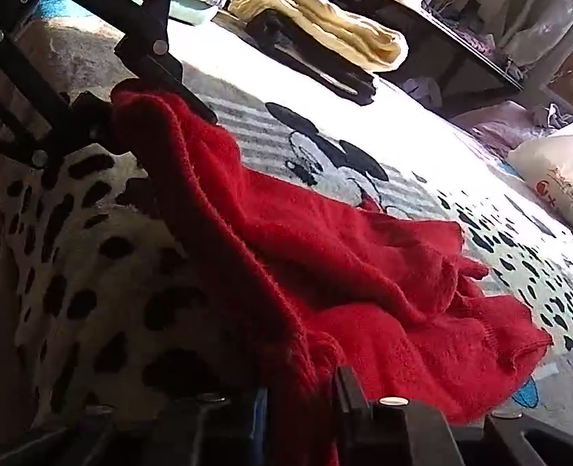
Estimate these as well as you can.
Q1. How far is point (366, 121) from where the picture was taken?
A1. 74.7 centimetres

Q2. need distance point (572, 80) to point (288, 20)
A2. 166.8 centimetres

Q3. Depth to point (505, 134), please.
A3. 148.6 centimetres

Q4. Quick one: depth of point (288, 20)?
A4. 74.4 centimetres

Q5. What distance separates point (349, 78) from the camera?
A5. 78.2 centimetres

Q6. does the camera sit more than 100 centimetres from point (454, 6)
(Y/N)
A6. Y

